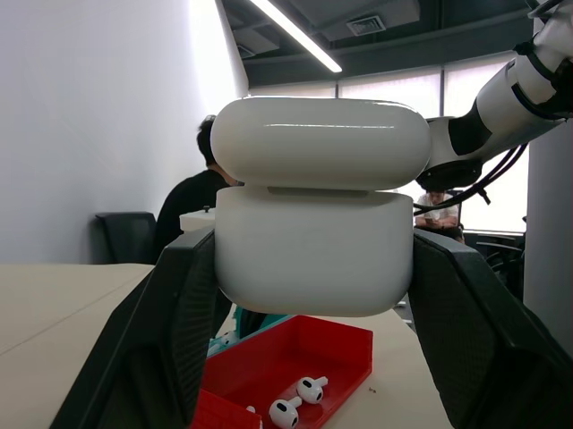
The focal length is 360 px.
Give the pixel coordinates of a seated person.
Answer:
[192, 201]

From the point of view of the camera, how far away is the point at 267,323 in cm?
37.3

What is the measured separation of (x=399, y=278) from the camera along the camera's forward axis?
0.085m

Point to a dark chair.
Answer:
(121, 237)

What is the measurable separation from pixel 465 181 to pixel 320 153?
37.2 centimetres

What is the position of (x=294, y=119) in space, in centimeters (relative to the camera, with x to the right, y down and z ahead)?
(0.2, -2.1, 7.7)

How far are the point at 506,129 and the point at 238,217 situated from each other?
0.337 m

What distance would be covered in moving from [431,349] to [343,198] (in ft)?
0.133

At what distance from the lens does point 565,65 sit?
0.270 meters

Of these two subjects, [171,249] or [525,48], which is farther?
[525,48]

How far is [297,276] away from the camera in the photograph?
0.085m

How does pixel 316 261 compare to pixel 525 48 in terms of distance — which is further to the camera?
pixel 525 48

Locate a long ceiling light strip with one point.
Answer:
(301, 37)

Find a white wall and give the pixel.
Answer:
[89,126]

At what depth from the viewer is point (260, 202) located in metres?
0.087

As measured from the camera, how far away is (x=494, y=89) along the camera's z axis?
32.8cm

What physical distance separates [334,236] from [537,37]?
32.5 centimetres

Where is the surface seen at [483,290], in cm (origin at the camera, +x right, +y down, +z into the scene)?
(3.6, 1.4, 6.4)

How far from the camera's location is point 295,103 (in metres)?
0.079

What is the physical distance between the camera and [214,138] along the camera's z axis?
8.2 centimetres
